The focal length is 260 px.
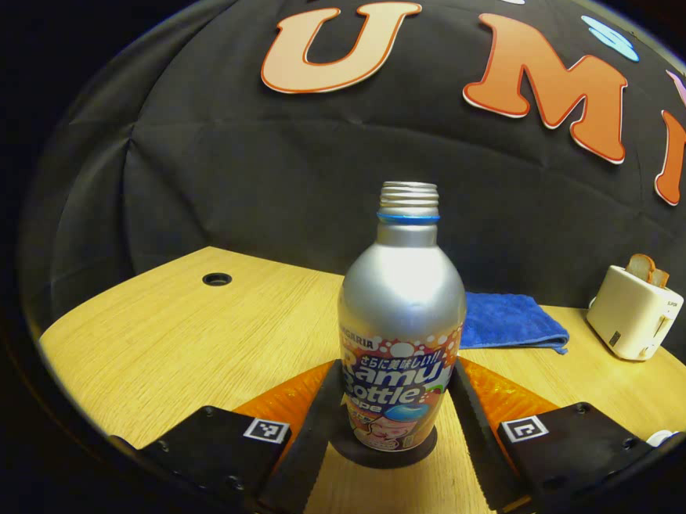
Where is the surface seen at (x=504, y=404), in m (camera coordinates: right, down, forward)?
(0.062, 0.071, 0.070)

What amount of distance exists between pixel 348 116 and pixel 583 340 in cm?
57.5

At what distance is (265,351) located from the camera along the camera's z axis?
0.23m

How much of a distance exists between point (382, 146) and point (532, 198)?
0.26m

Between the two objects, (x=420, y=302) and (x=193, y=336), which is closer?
(x=420, y=302)

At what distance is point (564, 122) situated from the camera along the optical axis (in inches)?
9.11

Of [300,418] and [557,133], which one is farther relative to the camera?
[557,133]

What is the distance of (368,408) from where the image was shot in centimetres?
10.4

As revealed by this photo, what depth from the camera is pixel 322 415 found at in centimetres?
8.9

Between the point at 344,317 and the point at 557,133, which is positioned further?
the point at 557,133

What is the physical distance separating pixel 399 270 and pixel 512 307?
352mm

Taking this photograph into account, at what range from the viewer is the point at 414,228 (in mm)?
90

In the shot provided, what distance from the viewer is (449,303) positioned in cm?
8.6

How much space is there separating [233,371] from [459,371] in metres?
0.19

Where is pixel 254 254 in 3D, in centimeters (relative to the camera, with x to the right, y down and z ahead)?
(-17.1, -0.5, 45.9)

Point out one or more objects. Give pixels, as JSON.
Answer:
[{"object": "water bottle", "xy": [402, 321]}, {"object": "table", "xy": [152, 336]}, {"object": "coaster", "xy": [380, 458]}]

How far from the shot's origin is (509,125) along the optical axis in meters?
0.27

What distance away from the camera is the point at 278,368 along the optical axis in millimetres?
206
